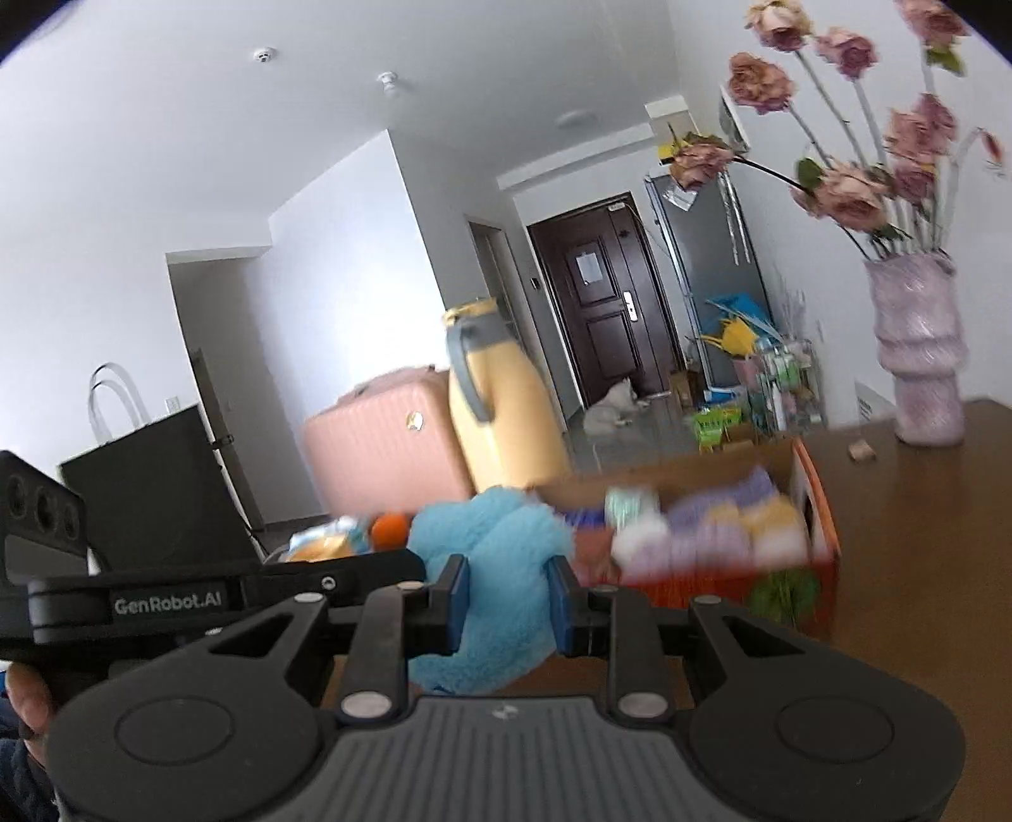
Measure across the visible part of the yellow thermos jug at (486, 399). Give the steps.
Physical size ≈ 13.0 cm
Edge pixels: (450, 411), (542, 382)
Size in pixels = sqrt((542 - 450)^2 + (411 - 382)^2) = 96 px
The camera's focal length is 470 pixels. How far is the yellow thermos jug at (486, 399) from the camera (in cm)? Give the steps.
Distance = focal length * physical size / size in pixels = 470 * 13.0 / 96 = 63.6 cm
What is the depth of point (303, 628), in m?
0.08
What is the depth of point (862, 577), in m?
0.30
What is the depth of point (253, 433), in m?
3.97
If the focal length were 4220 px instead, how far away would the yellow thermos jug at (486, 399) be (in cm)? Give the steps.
Distance = focal length * physical size / size in pixels = 4220 * 13.0 / 96 = 571.5 cm
